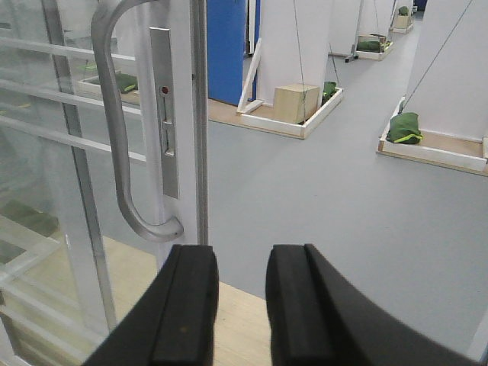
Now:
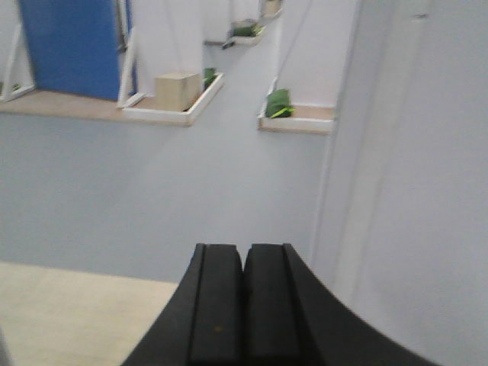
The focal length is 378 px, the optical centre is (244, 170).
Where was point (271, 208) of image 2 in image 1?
[383, 245]
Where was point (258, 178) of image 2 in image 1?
[371, 208]
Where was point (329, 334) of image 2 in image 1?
on the gripper
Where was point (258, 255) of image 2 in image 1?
on the gripper
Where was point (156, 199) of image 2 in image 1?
[261, 212]
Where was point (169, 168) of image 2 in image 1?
[278, 182]
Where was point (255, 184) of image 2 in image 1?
[368, 214]
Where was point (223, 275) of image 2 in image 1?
on the gripper
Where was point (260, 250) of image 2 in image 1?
on the gripper
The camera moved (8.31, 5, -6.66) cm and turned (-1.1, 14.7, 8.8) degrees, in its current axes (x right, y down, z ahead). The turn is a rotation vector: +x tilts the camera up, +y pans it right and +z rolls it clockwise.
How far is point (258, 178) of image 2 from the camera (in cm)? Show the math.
Same point in image 1: (371, 208)
Lens distortion: small
Without the rotation = (371, 208) rotated by (1.1, -14.7, -8.8) degrees = (273, 187)
Parallax in x = 273 − 258 = 15 px
Pixels from centre = 273 − 244 = 29 px
Depth = (focal length × move right − pixels from centre × move ahead) / parallax = (378 × 8.31 − 29 × (-6.66)) / 15 = (3141.18 − (-193.14)) / 15 = 3334.32 / 15 = 222.3 cm
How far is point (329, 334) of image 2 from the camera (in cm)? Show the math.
Same point in image 1: it moves with the camera, so can't triangulate
Depth by eye ≈ 7.5 cm
